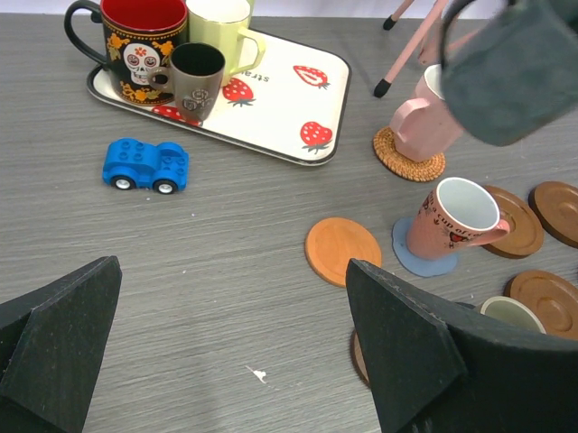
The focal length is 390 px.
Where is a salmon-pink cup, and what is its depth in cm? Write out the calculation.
Position in the image: (458, 223)
Edges: (441, 181), (462, 248)
Apparent size = sqrt((462 - 441)^2 + (248 - 181)^2) = 70 px
Real size ≈ 7.4 cm
Distance = focal length * real size / apparent size = 390 * 7.4 / 70 = 41.2 cm
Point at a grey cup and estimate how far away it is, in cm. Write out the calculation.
Position in the image: (190, 62)
Edges: (174, 98), (220, 52)
Apparent size = sqrt((220 - 174)^2 + (98 - 52)^2) = 65 px
Real size ≈ 8.2 cm
Distance = focal length * real size / apparent size = 390 * 8.2 / 65 = 49.2 cm
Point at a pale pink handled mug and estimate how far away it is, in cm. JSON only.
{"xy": [424, 125], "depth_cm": 48.6}
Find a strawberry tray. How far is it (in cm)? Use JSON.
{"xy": [280, 104], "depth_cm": 57.8}
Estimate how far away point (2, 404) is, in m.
0.075
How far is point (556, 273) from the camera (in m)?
0.484
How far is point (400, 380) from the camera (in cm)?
10.0
